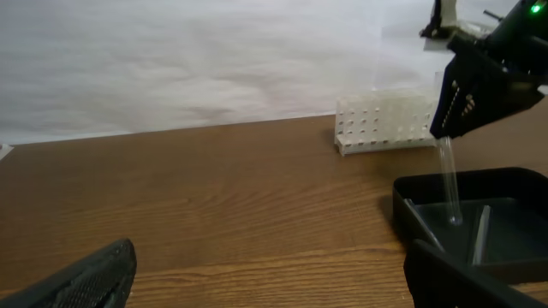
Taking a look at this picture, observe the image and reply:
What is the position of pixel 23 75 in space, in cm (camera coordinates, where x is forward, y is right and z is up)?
(54.5, -48.4, 15.7)

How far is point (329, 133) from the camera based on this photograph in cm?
56.7

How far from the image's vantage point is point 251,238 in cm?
33.5

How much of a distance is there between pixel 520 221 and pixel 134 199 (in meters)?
0.511

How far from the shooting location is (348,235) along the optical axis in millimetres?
329

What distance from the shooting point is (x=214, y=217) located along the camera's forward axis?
1.220 feet

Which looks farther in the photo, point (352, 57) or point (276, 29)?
point (352, 57)

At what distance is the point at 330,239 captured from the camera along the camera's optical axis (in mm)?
326

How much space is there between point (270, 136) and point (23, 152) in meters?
0.525

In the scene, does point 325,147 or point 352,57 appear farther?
point 352,57

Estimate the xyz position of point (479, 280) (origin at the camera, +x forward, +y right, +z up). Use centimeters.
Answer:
(6.7, 5.1, -3.1)

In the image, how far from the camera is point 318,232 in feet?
1.104

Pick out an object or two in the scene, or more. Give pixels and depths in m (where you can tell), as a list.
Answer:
- pale wall [172, 60]: 0.556 m
- white rack [383, 125]: 0.468 m
- tray [410, 204]
- clear test tube [447, 181]

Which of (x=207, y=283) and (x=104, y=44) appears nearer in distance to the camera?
(x=207, y=283)

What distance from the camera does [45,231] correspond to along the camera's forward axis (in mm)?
370

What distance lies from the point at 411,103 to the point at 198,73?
407mm

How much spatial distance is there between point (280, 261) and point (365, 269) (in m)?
0.089

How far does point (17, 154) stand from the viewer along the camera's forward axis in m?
0.577
